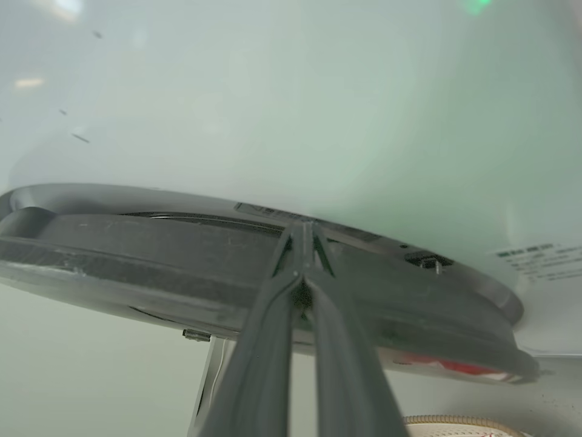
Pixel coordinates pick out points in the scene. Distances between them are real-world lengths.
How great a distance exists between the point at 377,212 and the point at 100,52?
102 millimetres

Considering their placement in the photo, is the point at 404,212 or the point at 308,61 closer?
the point at 308,61

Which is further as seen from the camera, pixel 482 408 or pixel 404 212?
pixel 482 408

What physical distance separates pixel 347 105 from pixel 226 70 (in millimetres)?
33

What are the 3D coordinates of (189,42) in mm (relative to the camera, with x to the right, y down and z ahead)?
(-25, -44, 74)

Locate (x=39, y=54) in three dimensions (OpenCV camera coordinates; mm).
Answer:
(-72, -47, 84)

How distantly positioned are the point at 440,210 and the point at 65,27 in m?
0.13

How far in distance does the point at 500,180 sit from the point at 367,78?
6.2cm

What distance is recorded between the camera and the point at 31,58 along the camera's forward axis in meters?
0.09

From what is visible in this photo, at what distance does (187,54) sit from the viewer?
7.6cm

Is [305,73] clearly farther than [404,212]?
No

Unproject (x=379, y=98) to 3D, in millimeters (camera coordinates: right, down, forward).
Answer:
(23, -32, 79)

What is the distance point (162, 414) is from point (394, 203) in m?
0.55

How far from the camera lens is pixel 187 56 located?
0.250 ft

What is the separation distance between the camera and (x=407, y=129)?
87mm

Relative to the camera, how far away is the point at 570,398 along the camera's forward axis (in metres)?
0.43

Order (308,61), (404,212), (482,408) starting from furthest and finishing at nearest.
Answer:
(482,408), (404,212), (308,61)

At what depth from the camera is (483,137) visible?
85mm

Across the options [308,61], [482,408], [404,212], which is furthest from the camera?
[482,408]

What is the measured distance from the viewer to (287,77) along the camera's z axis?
78 millimetres

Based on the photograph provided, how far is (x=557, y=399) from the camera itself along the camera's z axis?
443mm

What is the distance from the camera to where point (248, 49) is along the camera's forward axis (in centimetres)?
7.2

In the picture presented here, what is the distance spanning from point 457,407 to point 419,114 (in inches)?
23.72
